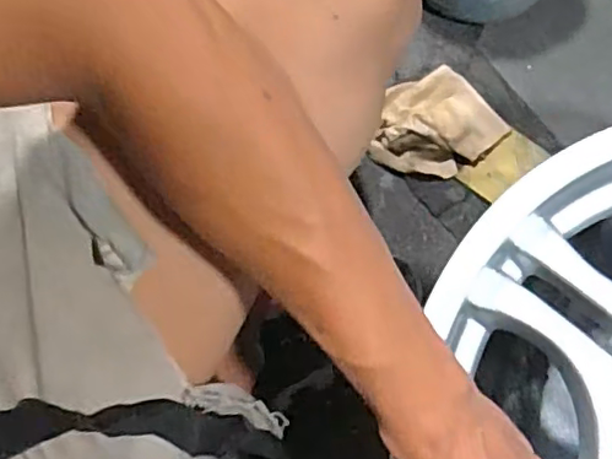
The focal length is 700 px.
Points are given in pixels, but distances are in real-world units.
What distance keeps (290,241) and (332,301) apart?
0.036m

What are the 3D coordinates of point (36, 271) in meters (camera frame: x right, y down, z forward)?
(-0.124, 0.019, 0.362)

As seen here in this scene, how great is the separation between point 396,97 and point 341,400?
293 millimetres

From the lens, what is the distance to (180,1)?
10.67 inches

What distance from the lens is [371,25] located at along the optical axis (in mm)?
326

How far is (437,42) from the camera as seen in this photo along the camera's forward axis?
704 millimetres

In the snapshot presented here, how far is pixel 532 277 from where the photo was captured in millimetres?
472

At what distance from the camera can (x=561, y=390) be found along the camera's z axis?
60.4 centimetres

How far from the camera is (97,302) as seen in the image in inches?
14.38

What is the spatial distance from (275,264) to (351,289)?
0.118 feet

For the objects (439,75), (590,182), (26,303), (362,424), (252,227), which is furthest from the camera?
(439,75)

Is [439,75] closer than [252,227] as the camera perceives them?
No

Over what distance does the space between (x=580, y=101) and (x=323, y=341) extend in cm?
49.8

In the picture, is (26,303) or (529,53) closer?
(26,303)

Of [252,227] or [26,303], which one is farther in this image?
[26,303]

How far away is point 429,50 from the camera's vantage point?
0.703 meters

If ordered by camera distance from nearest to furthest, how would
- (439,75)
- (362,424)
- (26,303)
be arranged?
(26,303), (362,424), (439,75)

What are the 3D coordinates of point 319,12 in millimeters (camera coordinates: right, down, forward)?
(7, -98, 314)

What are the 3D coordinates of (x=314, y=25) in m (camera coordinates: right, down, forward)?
(0.005, -0.092, 0.315)

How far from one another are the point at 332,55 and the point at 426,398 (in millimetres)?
170

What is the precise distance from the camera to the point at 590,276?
45.4 centimetres

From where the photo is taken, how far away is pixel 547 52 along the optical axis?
69.2 cm
